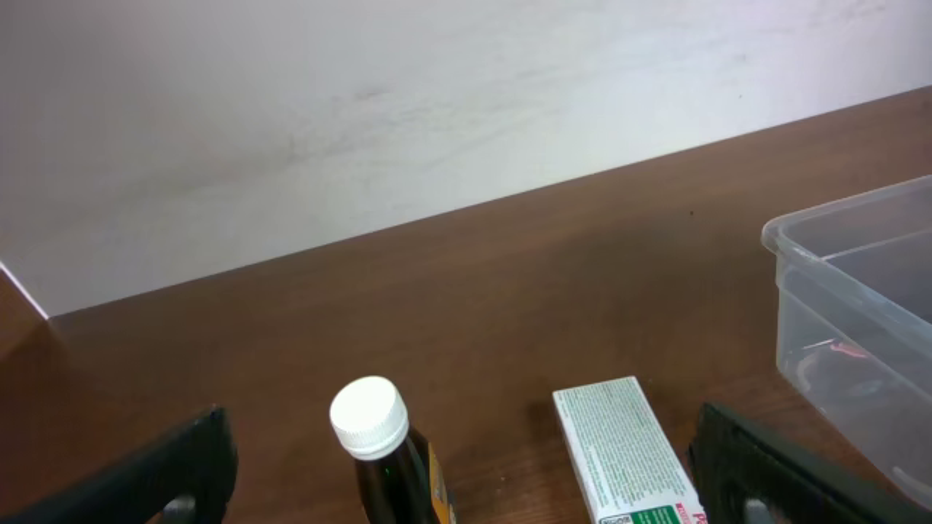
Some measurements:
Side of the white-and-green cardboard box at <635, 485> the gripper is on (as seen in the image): left
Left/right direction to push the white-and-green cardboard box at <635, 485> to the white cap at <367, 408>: left.
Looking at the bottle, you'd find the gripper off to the right in this shot.
